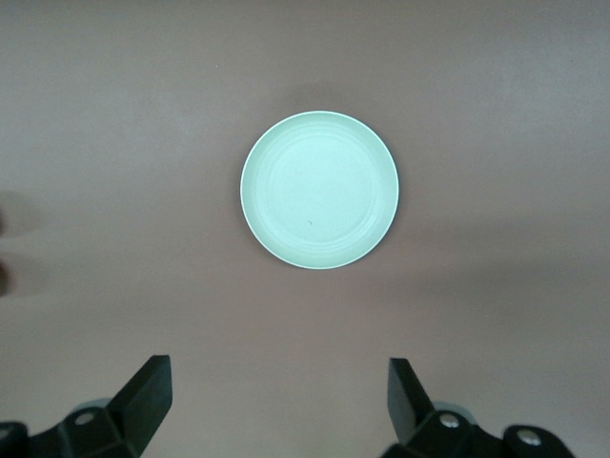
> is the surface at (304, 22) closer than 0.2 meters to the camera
No.
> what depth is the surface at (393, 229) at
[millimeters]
556 millimeters.
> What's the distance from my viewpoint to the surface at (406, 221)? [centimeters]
55.3 centimeters.
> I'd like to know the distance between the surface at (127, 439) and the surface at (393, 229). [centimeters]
48.4 centimeters.
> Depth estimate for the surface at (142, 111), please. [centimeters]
54.2 centimeters.
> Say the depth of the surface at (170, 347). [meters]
0.604 meters.
